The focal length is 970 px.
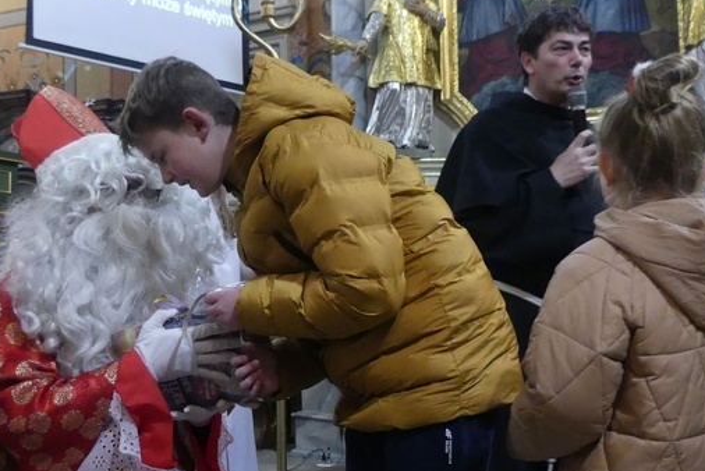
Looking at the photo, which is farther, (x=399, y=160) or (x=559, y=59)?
(x=559, y=59)

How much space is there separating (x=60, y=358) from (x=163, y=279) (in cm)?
29

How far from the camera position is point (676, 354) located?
5.57 feet

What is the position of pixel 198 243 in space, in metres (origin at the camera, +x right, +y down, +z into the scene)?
(-0.35, 0.02, 2.21)

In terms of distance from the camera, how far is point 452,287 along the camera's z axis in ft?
5.55

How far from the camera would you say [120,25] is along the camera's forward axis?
400cm

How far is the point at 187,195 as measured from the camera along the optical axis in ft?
7.22

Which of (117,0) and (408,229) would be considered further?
(117,0)

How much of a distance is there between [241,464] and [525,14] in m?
5.33

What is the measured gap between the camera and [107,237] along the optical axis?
81.2 inches

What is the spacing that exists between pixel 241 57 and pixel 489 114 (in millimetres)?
2091

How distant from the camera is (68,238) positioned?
2.05 meters

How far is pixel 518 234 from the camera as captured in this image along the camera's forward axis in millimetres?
2519

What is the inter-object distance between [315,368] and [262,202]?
41 centimetres

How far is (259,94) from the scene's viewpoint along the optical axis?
1.66 metres

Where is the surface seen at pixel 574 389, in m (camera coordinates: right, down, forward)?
(0.38, 0.26, 1.67)

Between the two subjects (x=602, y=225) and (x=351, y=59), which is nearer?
(x=602, y=225)

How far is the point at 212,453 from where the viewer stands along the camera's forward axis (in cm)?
213

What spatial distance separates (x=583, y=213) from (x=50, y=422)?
146cm

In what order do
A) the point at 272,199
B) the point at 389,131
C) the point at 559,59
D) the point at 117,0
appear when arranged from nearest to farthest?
1. the point at 272,199
2. the point at 559,59
3. the point at 117,0
4. the point at 389,131

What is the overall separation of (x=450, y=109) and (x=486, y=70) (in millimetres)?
400

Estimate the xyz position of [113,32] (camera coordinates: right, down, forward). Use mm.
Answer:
(-993, -843, 3993)

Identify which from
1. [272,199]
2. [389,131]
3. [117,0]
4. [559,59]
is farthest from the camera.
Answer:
[389,131]
